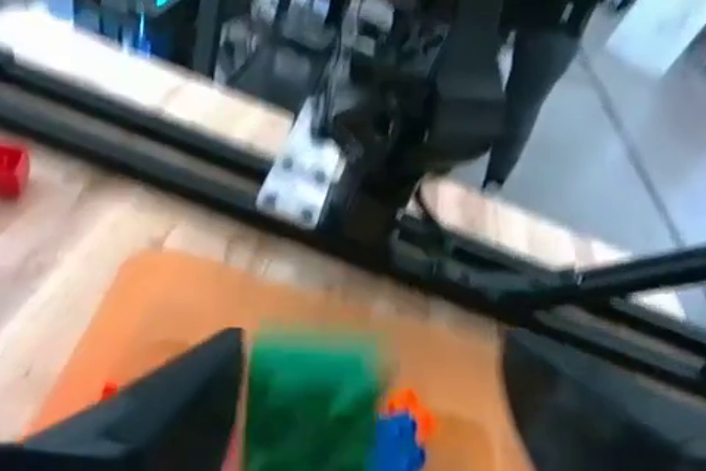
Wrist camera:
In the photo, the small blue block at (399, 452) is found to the right of the gripper.
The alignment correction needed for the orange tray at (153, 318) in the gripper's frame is 12.5 centimetres left and 7.8 centimetres down.
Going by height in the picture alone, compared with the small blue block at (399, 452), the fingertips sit higher.
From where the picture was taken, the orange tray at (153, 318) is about 30.5 centimetres away.
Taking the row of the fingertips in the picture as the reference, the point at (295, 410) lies below it.
